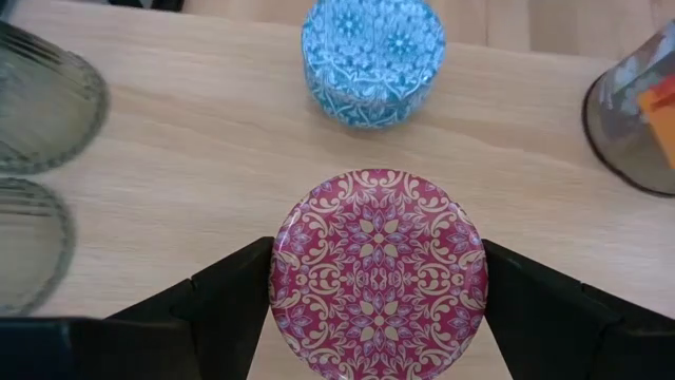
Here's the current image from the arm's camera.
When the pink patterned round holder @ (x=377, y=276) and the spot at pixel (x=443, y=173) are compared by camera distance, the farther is the spot at pixel (x=443, y=173).
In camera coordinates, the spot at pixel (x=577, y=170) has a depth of 17.4cm.
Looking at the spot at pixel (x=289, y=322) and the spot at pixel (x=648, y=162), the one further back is the spot at pixel (x=648, y=162).
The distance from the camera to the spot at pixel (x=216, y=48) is 18.7cm.
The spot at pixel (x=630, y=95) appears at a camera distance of 15.1cm.
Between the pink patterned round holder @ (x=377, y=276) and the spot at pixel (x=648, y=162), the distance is 14.9cm.
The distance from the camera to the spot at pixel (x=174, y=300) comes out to 6.4cm.
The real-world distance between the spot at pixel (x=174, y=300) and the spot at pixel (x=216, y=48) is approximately 16.3cm.
